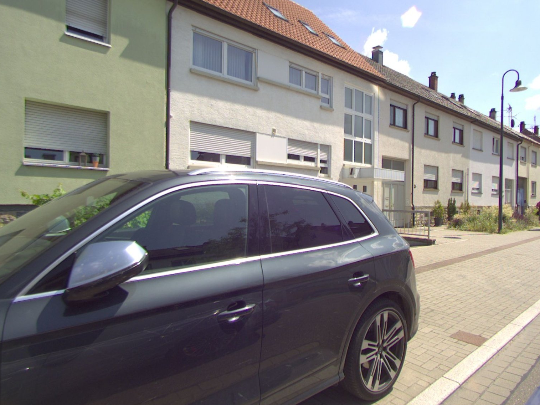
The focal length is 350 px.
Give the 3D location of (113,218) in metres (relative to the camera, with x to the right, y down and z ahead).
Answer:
(-0.70, 0.07, 1.60)

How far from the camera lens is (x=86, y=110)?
8666mm

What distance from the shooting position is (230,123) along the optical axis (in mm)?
11192

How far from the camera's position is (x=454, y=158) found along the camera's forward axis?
21718mm

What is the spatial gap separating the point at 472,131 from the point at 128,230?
25.6m

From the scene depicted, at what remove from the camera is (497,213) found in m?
17.8

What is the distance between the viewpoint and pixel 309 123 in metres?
13.4

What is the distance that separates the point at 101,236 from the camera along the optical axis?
117 inches

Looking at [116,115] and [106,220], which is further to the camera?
[116,115]

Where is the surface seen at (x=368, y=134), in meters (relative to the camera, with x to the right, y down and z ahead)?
(4.61, -3.07, 16.54)

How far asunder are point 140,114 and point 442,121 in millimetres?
17836

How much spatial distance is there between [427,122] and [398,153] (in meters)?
4.23

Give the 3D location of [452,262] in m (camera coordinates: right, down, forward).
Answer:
(4.20, 1.32, 8.08)

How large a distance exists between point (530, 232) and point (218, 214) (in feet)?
61.2

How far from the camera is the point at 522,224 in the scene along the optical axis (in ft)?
59.9

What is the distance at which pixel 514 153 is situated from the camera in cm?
2952

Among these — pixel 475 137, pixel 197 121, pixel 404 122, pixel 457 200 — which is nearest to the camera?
pixel 197 121

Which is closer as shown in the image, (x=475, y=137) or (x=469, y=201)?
(x=469, y=201)

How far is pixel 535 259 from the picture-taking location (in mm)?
8745

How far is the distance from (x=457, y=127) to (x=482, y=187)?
221 inches

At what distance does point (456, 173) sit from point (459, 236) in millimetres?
9974

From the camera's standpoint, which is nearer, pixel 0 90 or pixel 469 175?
pixel 0 90

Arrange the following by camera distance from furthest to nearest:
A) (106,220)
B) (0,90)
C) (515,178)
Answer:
(515,178)
(0,90)
(106,220)
